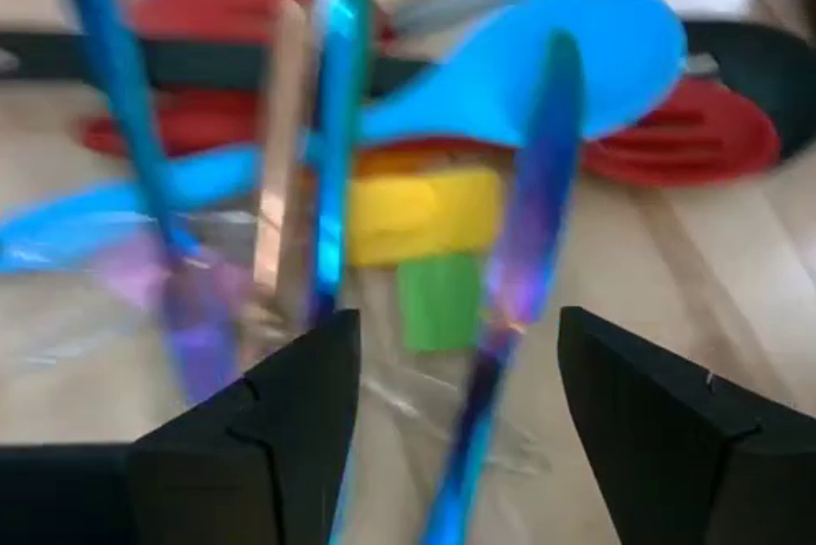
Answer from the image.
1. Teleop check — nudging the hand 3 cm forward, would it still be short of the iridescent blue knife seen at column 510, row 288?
yep
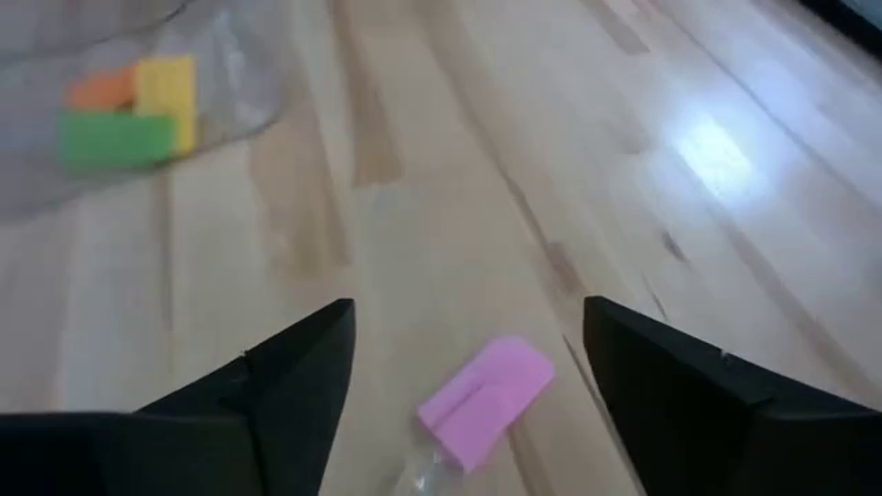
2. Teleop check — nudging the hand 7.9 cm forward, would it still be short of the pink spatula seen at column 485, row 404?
nope
